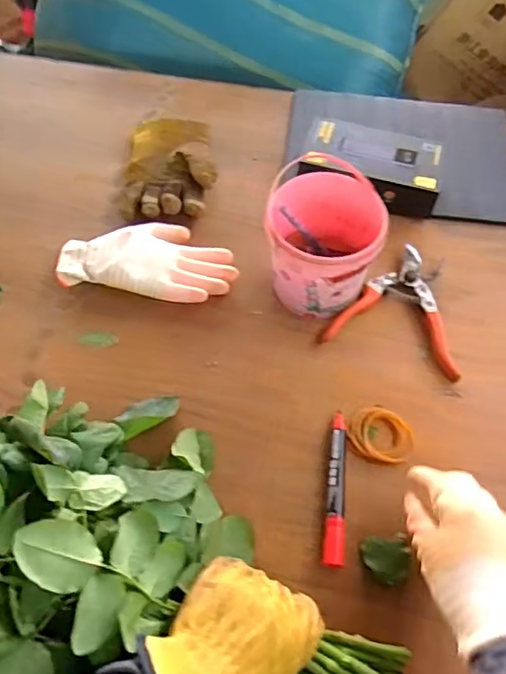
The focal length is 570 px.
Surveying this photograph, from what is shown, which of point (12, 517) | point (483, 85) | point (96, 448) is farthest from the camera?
point (483, 85)

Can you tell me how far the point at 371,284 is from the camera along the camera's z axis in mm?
702

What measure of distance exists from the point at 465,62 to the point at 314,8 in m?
0.40

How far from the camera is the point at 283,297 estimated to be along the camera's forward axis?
0.70 metres

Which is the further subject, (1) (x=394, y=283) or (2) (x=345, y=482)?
(1) (x=394, y=283)

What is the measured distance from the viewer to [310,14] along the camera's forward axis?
3.464ft

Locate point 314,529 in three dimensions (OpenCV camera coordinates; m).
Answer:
(0.059, 0.184, 0.558)

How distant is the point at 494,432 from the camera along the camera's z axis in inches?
24.19

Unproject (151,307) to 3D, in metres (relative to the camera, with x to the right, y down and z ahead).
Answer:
(-0.123, -0.036, 0.698)

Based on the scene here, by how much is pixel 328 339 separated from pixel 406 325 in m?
0.10

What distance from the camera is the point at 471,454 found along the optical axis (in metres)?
0.60

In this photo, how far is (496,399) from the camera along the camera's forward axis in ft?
2.08

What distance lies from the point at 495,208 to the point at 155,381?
20.44 inches

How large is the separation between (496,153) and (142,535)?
706mm

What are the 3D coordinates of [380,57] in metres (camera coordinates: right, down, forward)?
(0.242, -0.531, 1.052)

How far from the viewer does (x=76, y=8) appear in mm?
1061

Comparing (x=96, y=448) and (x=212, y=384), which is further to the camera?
(x=212, y=384)

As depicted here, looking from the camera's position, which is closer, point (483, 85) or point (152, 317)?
point (152, 317)

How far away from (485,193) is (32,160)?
668 millimetres

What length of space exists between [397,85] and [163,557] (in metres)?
0.97

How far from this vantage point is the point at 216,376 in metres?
0.66

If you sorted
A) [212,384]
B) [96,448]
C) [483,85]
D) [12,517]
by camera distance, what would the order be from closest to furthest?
[12,517] < [96,448] < [212,384] < [483,85]

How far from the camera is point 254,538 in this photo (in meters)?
0.55
